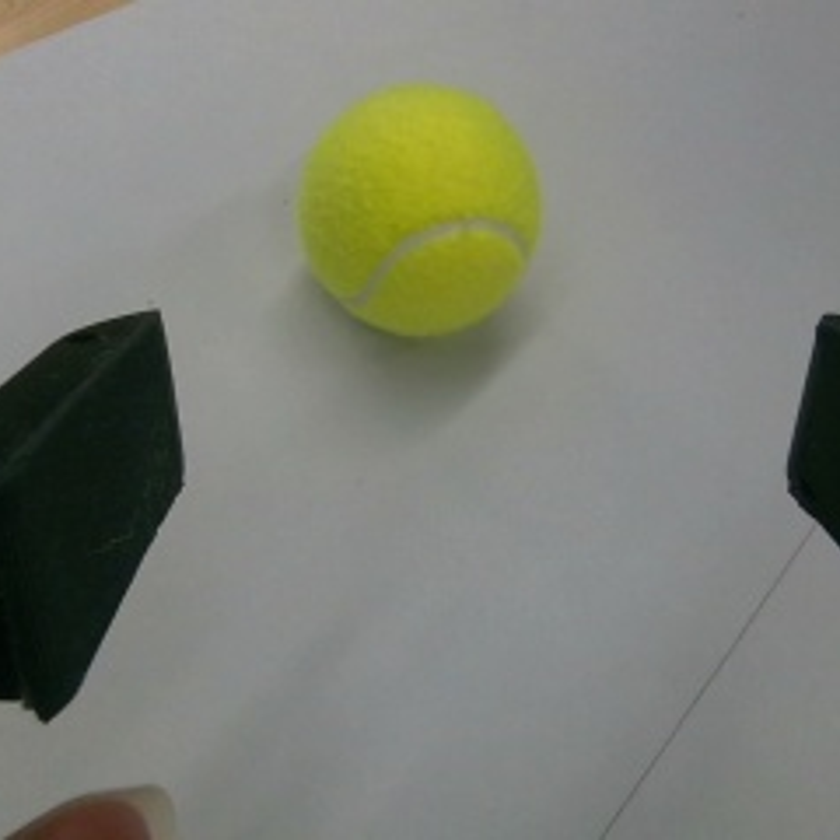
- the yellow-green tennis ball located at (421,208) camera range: 18 centimetres.
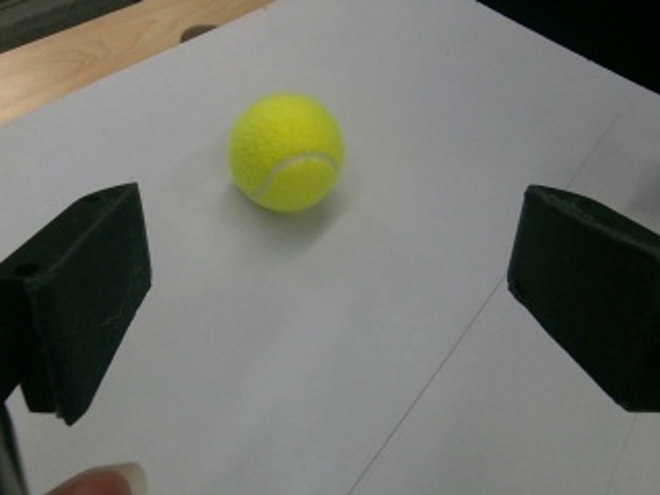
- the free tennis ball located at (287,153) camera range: 23 centimetres.
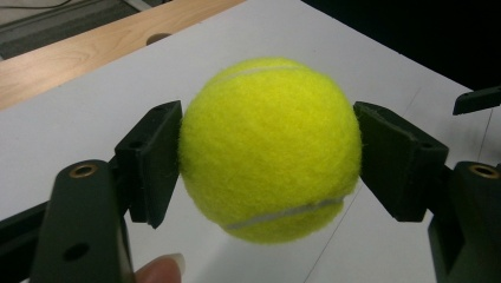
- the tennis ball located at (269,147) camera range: 8 centimetres.
